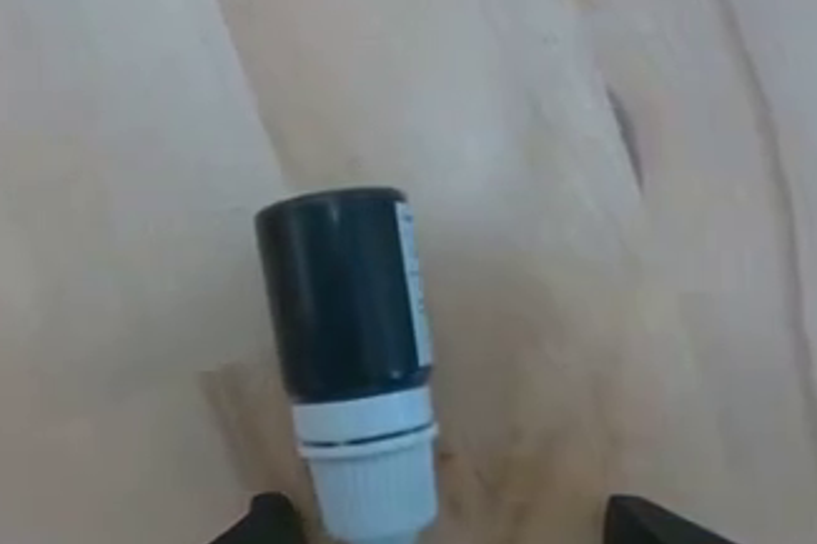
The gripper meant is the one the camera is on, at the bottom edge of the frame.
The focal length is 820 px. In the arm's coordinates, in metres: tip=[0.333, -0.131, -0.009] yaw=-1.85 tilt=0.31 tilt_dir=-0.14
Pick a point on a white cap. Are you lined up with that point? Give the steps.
White cap: pixel (377, 485)
Where the gripper would land: (459, 521)
Offset right in the image ≈ -0.011 m
Offset up in the image ≈ 0.008 m
Image right, in the arm's axes = (cos(yaw), sin(yaw)) = (cos(-1.85), sin(-1.85)) = (-0.276, -0.961)
Image up, in the arm's axes = (-sin(yaw), cos(yaw)) = (0.961, -0.276)
Move = offset right × image right + offset up × image up = -0.011 × (-0.276, -0.961) + 0.008 × (0.961, -0.276) = (0.011, 0.008) m
Goal = tip + move = (0.333, -0.131) + (0.011, 0.008) = (0.344, -0.123) m
Distance to move = √(0.011² + 0.008²) = 0.014 m
Lined up (within 0.02 m)? 0.014 < 0.02, so yes
